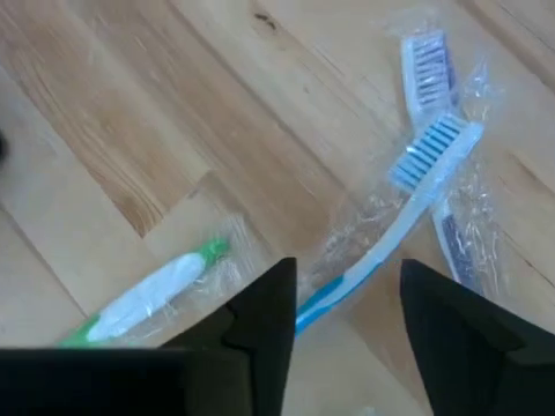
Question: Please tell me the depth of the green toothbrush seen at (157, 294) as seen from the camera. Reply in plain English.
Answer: Depth: 161mm.

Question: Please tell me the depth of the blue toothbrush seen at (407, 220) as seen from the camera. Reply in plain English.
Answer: Depth: 135mm.

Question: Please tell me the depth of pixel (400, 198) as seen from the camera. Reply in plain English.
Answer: Depth: 136mm.

